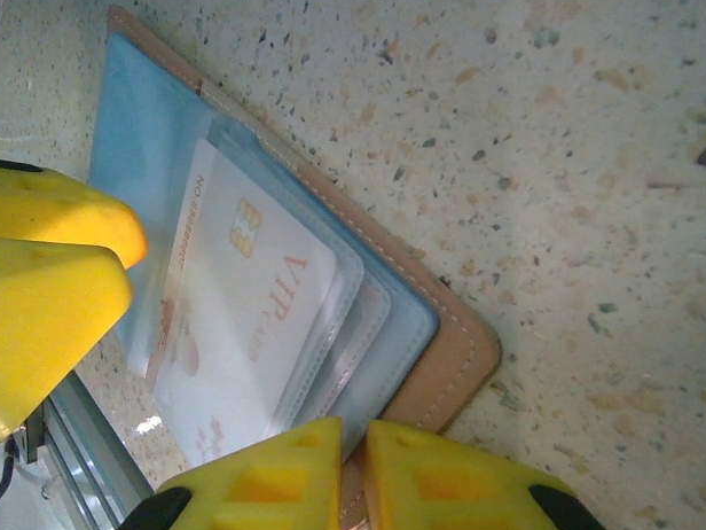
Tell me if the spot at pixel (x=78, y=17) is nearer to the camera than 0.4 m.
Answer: yep
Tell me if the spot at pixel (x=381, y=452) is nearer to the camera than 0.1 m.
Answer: yep
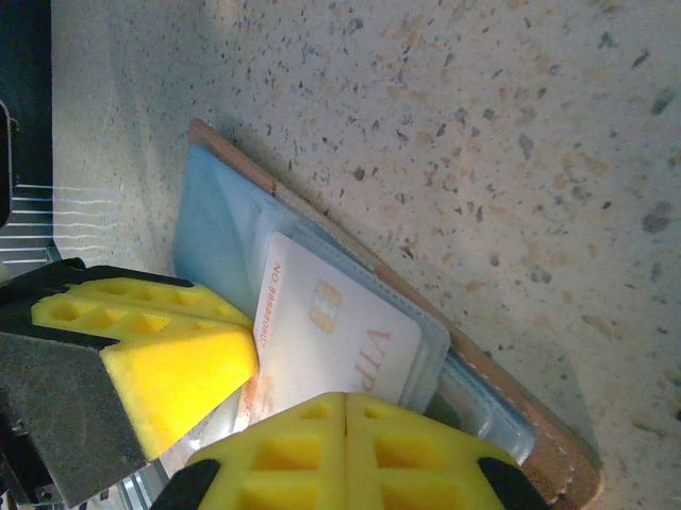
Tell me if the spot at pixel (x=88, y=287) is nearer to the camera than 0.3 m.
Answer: yep
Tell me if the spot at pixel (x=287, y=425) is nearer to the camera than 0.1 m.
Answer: yep
